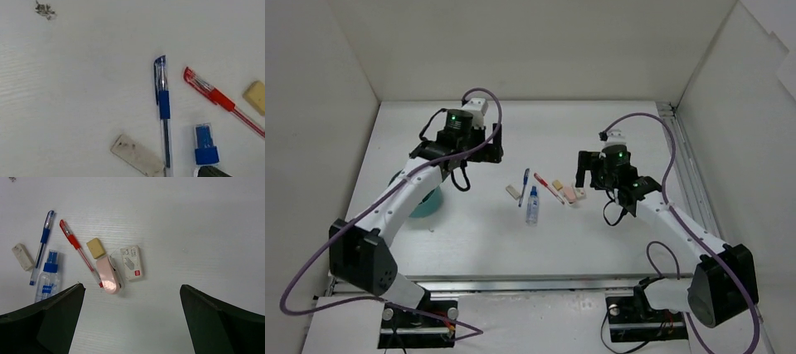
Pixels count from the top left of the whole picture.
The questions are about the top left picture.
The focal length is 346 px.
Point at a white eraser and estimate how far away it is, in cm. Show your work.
Position in the image: (137, 156)
Endpoints: (115, 140), (161, 172)
Size in pixels = sqrt((161 - 115)**2 + (172 - 140)**2) = 56 px
Real size ~ 5.6 cm
Depth = focal length * real size / size in pixels = 346 * 5.6 / 56 = 34.6 cm
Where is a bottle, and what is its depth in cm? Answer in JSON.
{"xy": [206, 145], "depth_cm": 33.8}
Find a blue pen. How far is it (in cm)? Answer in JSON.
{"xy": [162, 126], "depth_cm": 35.2}
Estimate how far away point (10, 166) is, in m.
0.329
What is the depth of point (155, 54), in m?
0.353
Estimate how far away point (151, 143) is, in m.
0.351
